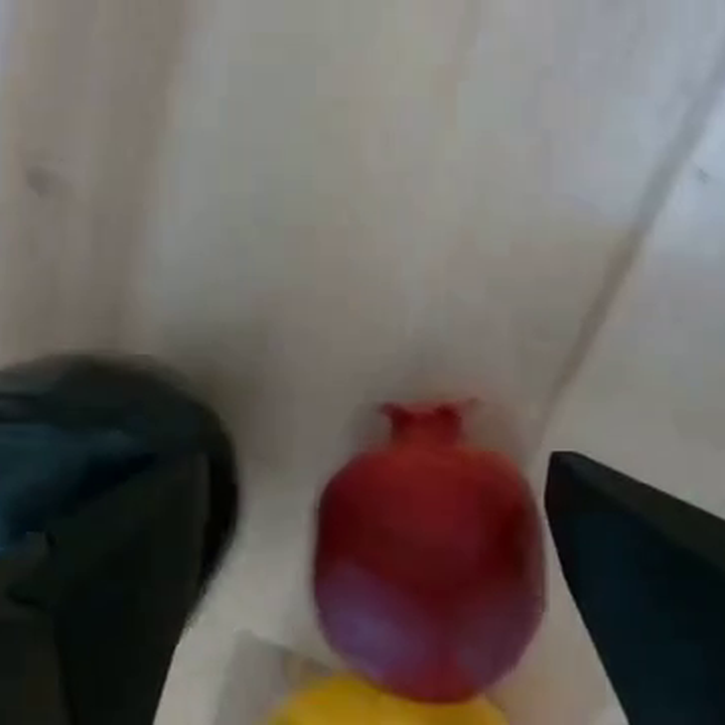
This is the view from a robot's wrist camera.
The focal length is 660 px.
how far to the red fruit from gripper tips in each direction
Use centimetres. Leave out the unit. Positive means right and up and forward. +0.8, -0.9, -0.7
